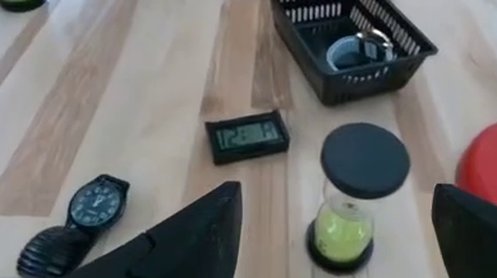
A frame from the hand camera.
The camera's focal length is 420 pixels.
(1) To grab the black wristwatch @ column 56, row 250, should the gripper move toward the right or left side of the image?
Solution: left
(2) When listing objects in order starting from the image's left edge, does the black wristwatch come after or before the gripper?
Solution: before
